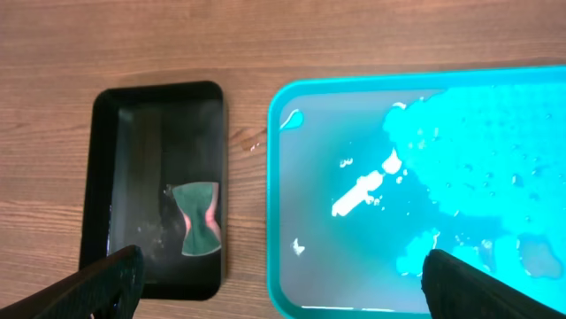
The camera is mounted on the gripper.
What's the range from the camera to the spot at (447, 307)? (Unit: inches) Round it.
roughly 3 inches
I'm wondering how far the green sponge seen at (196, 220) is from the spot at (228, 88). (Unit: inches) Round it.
roughly 7 inches
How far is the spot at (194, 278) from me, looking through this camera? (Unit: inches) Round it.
roughly 15 inches
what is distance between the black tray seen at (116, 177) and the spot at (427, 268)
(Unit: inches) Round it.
roughly 17 inches
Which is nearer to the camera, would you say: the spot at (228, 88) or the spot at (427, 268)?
the spot at (427, 268)
